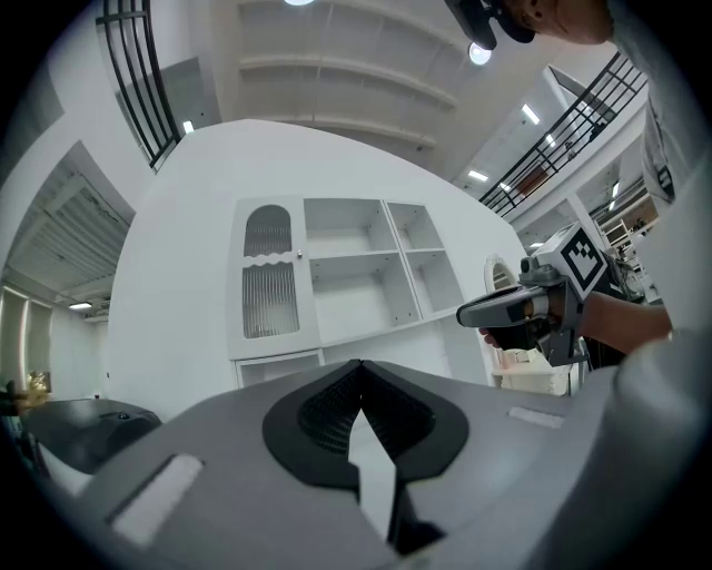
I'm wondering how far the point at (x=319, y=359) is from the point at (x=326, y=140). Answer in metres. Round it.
1.80 m
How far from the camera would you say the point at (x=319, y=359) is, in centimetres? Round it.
50 cm
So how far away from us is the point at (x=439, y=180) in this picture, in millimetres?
1563 mm
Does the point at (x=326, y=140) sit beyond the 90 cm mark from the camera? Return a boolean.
true
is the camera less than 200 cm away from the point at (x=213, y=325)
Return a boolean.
true
